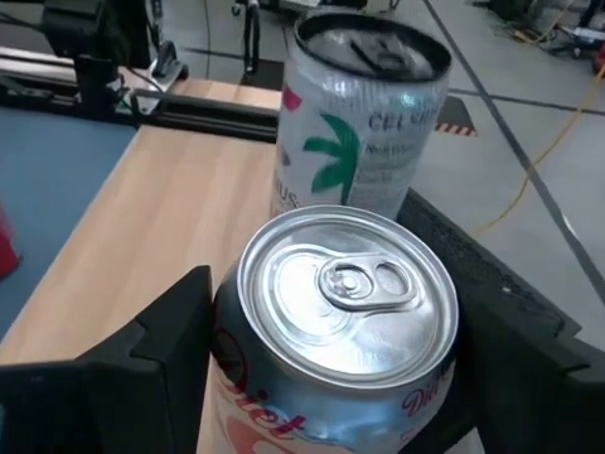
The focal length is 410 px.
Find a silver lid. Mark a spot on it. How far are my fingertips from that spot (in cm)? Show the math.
Where the fingertips would meet: at (341, 300), depth ≈ 10.9 cm
Silver lid: at (344, 284), depth ≈ 9.8 cm
Forward = object depth - fingertip depth = 9.8 - 10.9 = -1.1 cm
Right of the fingertips ≈ 0.0 cm
Down from the fingertips ≈ -0.6 cm
Straight-line distance = √(forward² + right² + down²) = √((-1.1)² + 0.0² + (-0.6)²) = 1.3 cm
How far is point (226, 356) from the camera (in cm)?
9.3
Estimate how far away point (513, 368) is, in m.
0.08
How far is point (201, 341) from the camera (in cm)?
8.2
